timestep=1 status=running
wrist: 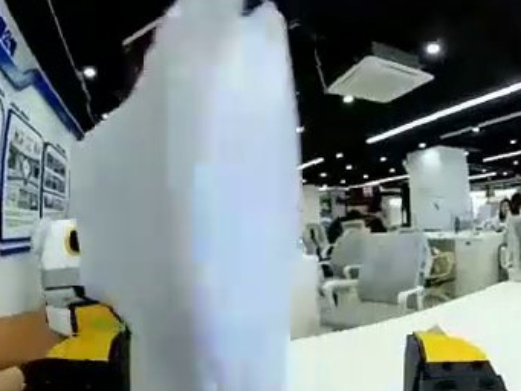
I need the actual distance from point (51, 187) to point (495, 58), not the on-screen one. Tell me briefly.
Straight line: 18.4ft.

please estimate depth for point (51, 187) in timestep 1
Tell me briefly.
About 10.6ft from the camera.

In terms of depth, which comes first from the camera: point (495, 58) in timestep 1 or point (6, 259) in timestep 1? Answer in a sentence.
Point (6, 259) in timestep 1 is nearer.

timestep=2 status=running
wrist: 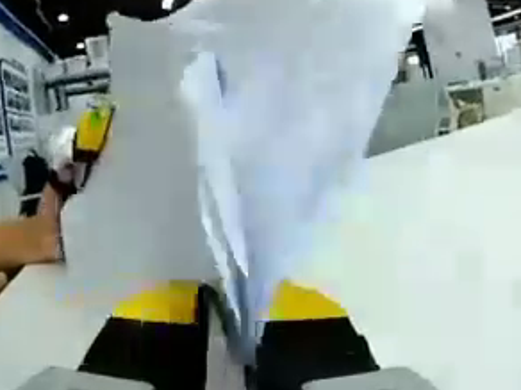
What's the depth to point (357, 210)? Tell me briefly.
1.4ft, roughly.

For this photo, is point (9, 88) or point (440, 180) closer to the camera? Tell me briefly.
Should be point (440, 180).

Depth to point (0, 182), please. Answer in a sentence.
It's roughly 8.7ft from the lens.

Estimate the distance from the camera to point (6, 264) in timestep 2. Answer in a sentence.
That's 1.2ft.

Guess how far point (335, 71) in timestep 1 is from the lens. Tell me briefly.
Roughly 10.9ft from the viewpoint.

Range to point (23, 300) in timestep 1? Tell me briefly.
Depth: 7.2ft.

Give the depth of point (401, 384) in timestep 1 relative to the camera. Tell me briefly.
Roughly 1.2ft.

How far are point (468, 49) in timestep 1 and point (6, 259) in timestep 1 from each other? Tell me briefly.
Roughly 16.6ft in a straight line.

